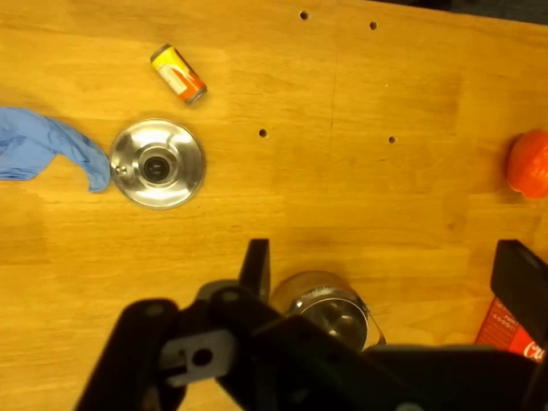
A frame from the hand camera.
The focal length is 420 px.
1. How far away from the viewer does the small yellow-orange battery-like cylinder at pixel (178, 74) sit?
~41.4 cm
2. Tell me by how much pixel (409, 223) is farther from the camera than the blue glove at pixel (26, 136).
~11.9 cm
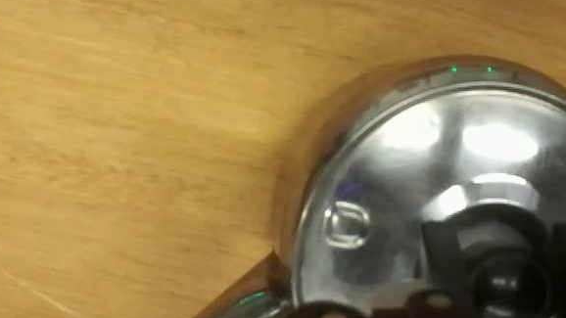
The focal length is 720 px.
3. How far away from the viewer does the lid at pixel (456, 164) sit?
~16.9 cm
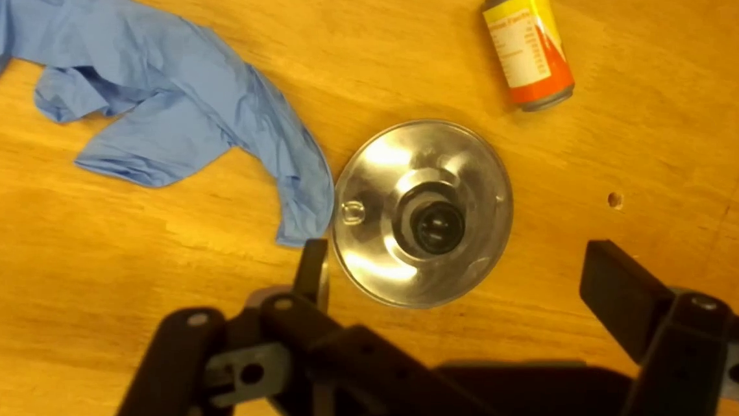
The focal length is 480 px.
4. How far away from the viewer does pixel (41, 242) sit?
~20.5 cm
